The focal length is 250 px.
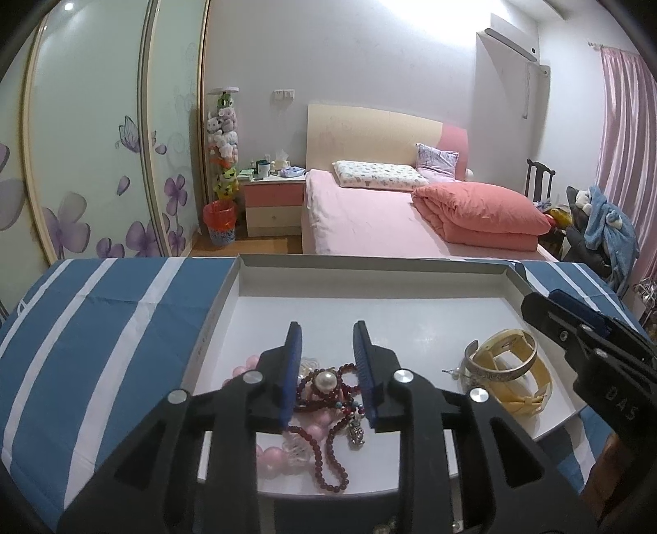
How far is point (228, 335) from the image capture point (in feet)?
0.64

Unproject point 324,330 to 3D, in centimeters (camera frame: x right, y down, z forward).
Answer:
(-0.3, 5.3, 21.1)

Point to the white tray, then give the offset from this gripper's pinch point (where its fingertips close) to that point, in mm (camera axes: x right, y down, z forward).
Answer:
[411,284], offset (89, -18, 128)

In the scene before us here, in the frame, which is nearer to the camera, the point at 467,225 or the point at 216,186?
the point at 467,225

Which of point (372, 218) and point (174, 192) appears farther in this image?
point (174, 192)

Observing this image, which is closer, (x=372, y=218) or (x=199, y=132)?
(x=372, y=218)

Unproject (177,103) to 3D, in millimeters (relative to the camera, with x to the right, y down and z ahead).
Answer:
(-998, -1090, 1185)

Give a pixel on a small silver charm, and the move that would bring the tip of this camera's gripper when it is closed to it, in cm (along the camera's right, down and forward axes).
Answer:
(356, 433), offset (1.8, 6.8, 0.1)

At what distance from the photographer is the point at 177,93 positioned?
114.1 centimetres

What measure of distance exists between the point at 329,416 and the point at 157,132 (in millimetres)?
1579

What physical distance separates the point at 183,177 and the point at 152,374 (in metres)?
1.77

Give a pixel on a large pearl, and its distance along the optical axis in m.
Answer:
(323, 381), 0.144 m

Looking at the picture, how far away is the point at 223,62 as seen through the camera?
138.1 centimetres

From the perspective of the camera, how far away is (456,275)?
0.26 metres

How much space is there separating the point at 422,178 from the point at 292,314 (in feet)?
5.77

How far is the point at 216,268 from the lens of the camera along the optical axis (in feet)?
0.91

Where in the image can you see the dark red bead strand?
(329, 452)

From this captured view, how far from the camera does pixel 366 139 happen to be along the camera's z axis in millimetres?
1832

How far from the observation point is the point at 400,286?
0.26 meters

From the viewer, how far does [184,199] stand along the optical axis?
5.046 feet

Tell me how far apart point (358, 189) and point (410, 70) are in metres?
1.25
